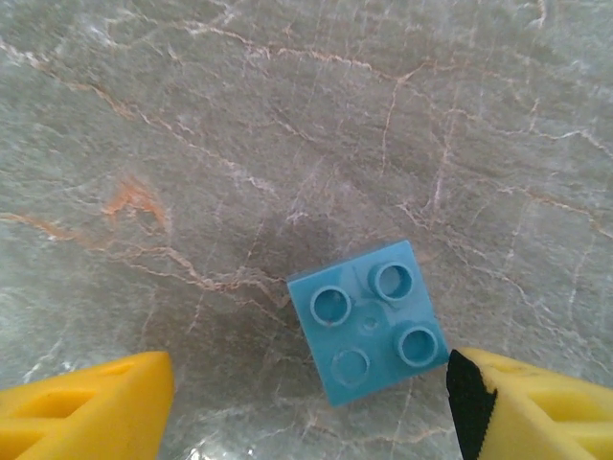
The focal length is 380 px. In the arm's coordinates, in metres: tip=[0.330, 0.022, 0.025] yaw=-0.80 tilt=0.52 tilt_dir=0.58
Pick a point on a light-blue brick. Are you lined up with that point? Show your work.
Light-blue brick: at (369, 321)
Where the gripper would land: (306, 370)
Offset right in the image ≈ 0.015 m
Offset up in the image ≈ 0.012 m
Image right, in the arm's axes = (cos(yaw), sin(yaw)) = (cos(-0.80), sin(-0.80)) = (0.697, -0.717)
Image up, in the arm's axes = (-sin(yaw), cos(yaw)) = (0.717, 0.697)
Move = offset right · image right + offset up · image up = 0.015 · (0.697, -0.717) + 0.012 · (0.717, 0.697) = (0.019, -0.002) m
Goal = tip + move = (0.330, 0.022) + (0.019, -0.002) = (0.349, 0.020) m
Distance to move = √(0.019² + (-0.002)²) = 0.019 m
Lined up (within 0.02 m)? 0.019 < 0.02, so yes
